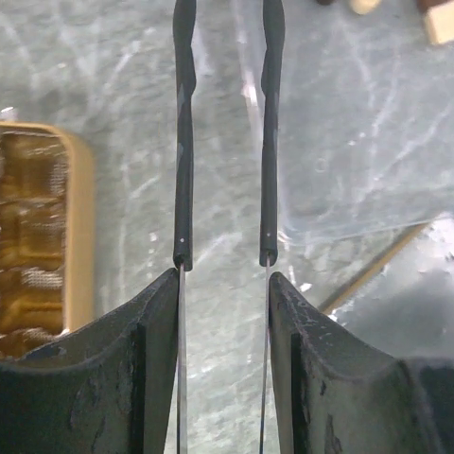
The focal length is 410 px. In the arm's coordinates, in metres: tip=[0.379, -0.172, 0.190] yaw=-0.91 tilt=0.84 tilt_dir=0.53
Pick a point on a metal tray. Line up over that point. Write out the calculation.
Metal tray: pixel (439, 302)
Where the gripper would land: (202, 239)
Gap right in the image ≈ 0.204 m
Gap up in the image ≈ -0.054 m
Image right, in the arm's axes = (cos(yaw), sin(yaw)) = (cos(-0.91), sin(-0.91)) = (0.614, -0.790)
Image up, in the arm's axes = (-sin(yaw), cos(yaw)) = (0.790, 0.614)
Move = gap right · image right + gap up · image up = 0.204 · (0.614, -0.790) + (-0.054) · (0.790, 0.614) = (0.083, -0.194) m
Goal = tip + move = (0.379, -0.172) + (0.083, -0.194) = (0.462, -0.366) m
Distance to move = √(0.083² + (-0.194)²) = 0.211 m
Lined up before moving (within 0.02 m)? 0.211 ≥ 0.02, so no
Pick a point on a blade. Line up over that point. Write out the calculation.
Blade: pixel (264, 426)
Where the gripper would land: (202, 239)
Gap right in the image ≈ 0.053 m
Gap up in the image ≈ -0.159 m
Image right, in the arm's axes = (cos(yaw), sin(yaw)) = (cos(-0.91), sin(-0.91)) = (0.614, -0.790)
Image up, in the arm's axes = (-sin(yaw), cos(yaw)) = (0.790, 0.614)
Move = gap right · image right + gap up · image up = 0.053 · (0.614, -0.790) + (-0.159) · (0.790, 0.614) = (-0.093, -0.139) m
Goal = tip + move = (0.379, -0.172) + (-0.093, -0.139) = (0.286, -0.311) m
Distance to move = √((-0.093)² + (-0.139)²) = 0.167 m
Lined up before moving (within 0.02 m)? 0.167 ≥ 0.02, so no
